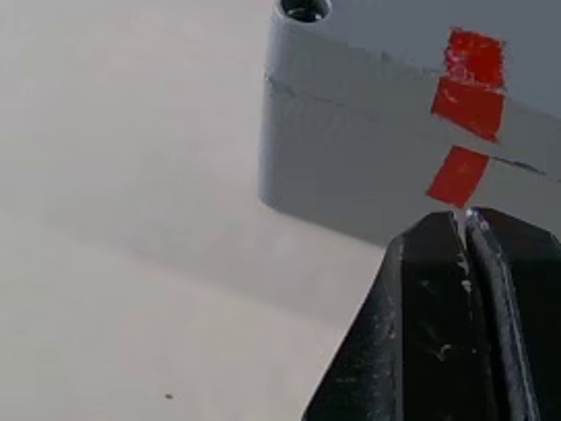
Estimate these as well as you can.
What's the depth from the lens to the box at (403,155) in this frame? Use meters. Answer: 0.145 meters
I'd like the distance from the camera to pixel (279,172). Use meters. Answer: 0.163 meters
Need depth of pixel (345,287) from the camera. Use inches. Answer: 6.7 inches
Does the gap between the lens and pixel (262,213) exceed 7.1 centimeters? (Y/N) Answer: Y
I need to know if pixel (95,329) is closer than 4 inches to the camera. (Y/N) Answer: N
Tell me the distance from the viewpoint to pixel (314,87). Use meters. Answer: 0.137 meters
